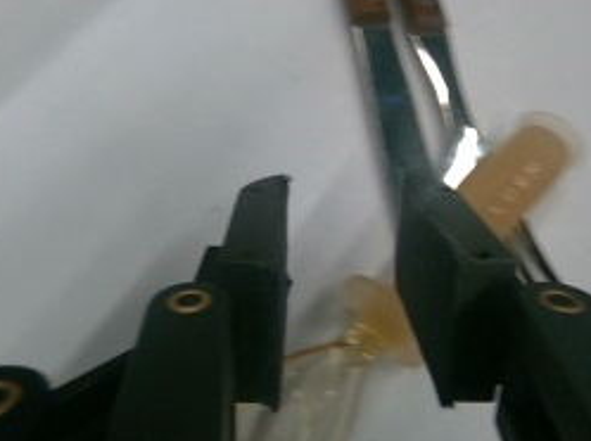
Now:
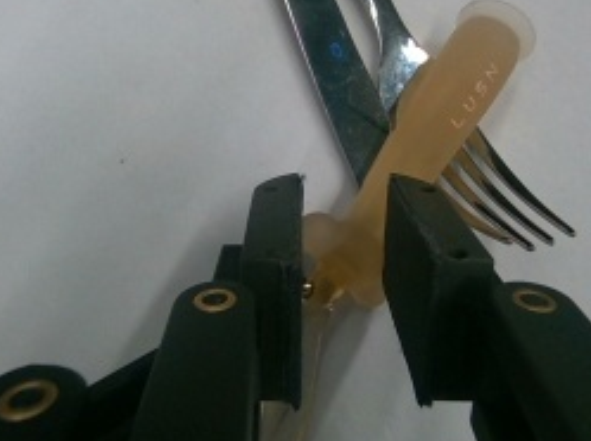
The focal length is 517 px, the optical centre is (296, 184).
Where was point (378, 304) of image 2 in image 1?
[418, 363]
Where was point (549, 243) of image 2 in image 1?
hidden
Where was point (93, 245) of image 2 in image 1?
[182, 277]
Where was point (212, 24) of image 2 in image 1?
[304, 99]
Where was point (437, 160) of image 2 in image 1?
hidden
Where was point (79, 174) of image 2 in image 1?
[178, 213]
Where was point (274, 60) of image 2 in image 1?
[354, 138]
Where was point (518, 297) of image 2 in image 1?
on the gripper
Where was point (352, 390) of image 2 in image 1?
out of view
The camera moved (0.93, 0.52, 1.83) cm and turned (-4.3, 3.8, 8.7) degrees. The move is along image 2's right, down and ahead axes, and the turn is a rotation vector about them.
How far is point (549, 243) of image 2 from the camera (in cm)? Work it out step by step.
Match in image 1: hidden, so can't triangulate
Depth ≈ 12.9 cm
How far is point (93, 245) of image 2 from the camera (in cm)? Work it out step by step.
Match in image 1: (182, 277)
Lens distortion: small
Corrected for the turn = (182, 277) rotated by (4.3, -3.8, -8.7) degrees = (160, 257)
Shift in x = 160 − 93 = 67 px
Pixels from centre = 160 − 296 = -136 px
Depth = (focal length × move right − pixels from centre × move ahead) ÷ shift = (517 × 0.93 − (-136) × 1.83) ÷ 67 = (480.81 − (-248.88)) ÷ 67 = 729.69 ÷ 67 = 10.9 cm
